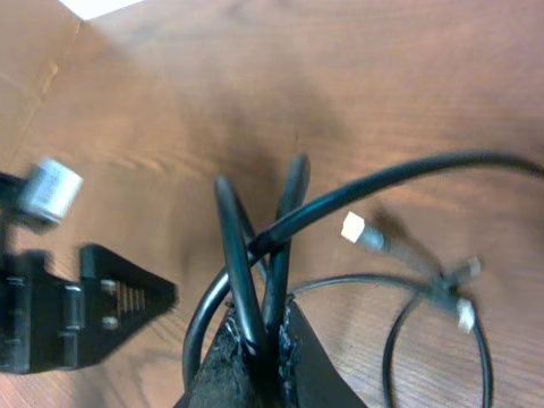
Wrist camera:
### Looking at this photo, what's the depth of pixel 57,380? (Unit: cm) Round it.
43 centimeters or so.

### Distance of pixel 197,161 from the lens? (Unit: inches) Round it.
17 inches.

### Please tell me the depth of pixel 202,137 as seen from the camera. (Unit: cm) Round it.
45 centimeters, roughly.

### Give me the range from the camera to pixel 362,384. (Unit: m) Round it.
I'd estimate 0.26 meters.

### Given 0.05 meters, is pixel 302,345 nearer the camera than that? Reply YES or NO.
NO

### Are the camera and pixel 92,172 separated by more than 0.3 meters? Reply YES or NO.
YES

